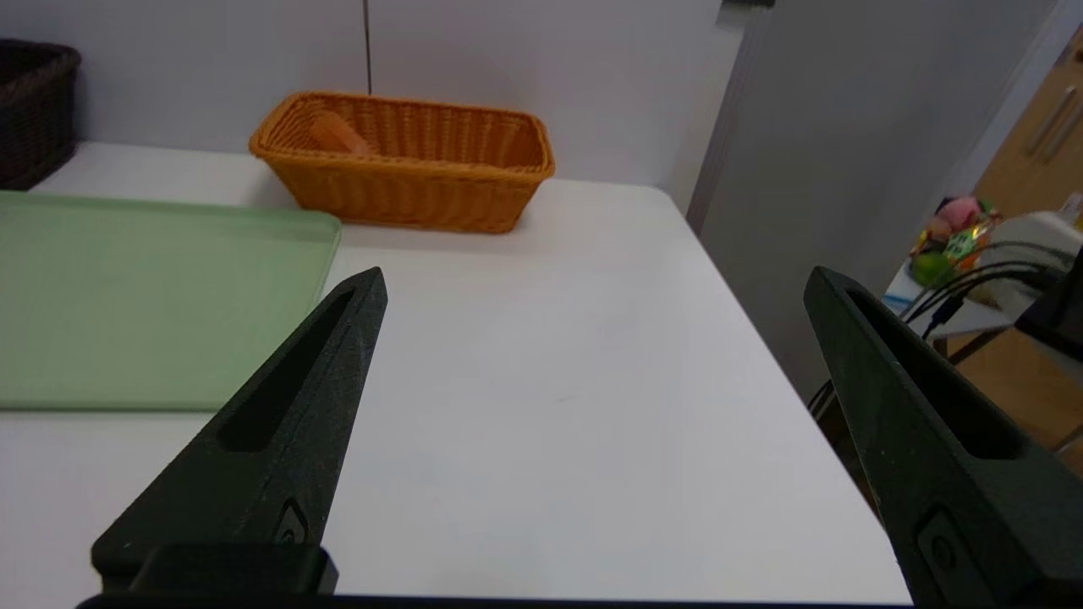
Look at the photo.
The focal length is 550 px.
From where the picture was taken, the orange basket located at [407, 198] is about 54.3 centimetres away.
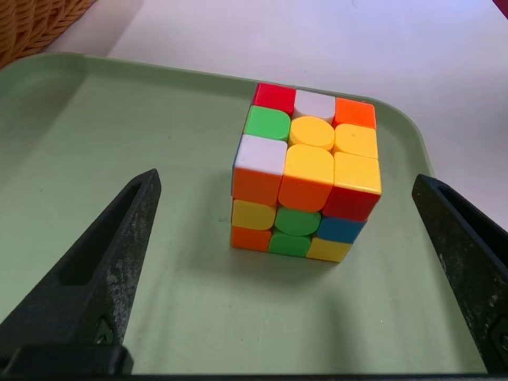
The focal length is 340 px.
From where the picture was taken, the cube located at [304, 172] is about 12.6 centimetres away.
